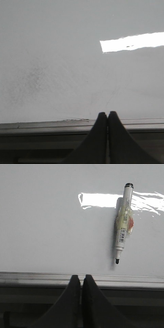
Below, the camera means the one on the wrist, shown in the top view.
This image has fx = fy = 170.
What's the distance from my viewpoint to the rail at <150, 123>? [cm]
26.4 cm
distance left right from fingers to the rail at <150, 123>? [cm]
Right: 6.9 cm
